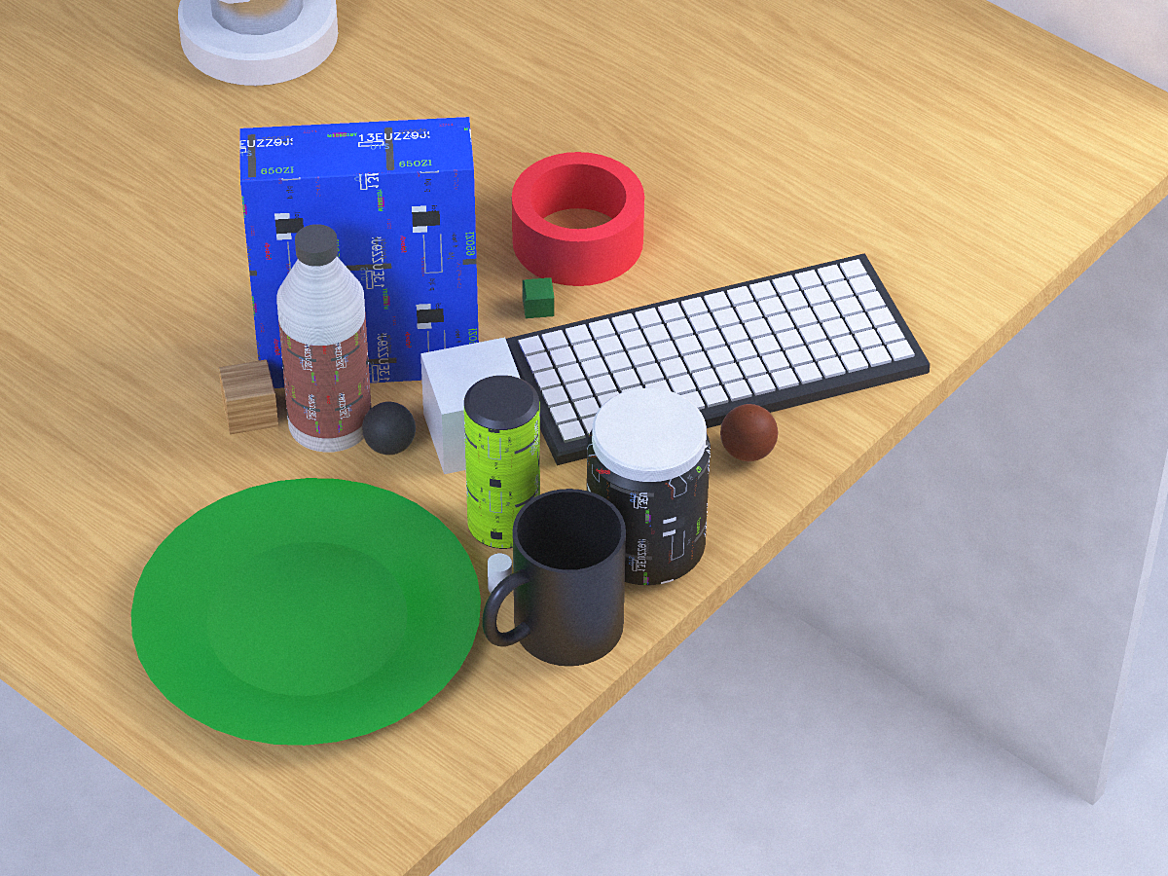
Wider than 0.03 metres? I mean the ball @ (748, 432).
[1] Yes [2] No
[1]
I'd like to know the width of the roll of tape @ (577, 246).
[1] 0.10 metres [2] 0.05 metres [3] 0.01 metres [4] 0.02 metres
[1]
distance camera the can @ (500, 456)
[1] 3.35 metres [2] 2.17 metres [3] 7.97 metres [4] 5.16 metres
[2]
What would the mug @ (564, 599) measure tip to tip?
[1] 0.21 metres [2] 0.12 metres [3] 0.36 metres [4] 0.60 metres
[2]
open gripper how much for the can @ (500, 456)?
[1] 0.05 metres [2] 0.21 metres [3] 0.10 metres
[1]
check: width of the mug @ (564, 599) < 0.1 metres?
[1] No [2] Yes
[2]
